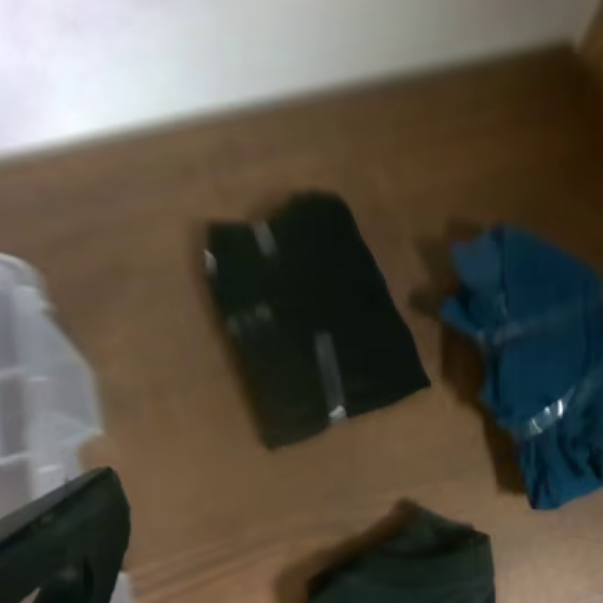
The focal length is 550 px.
(1) State the lateral offset of the black garment @ (315, 325) with respect to the gripper tips.
A) 54 mm right
B) 54 mm left
Solution: B
(2) How far is the teal garment @ (580, 401) from the end effector fingertips?
A) 1221 mm
B) 641 mm
C) 337 mm
Solution: C
(3) How far forward of the tool tip is the black garment @ (315, 325), along the tool axis?
A) 296 mm
B) 2205 mm
C) 578 mm
D) 1129 mm
Solution: A
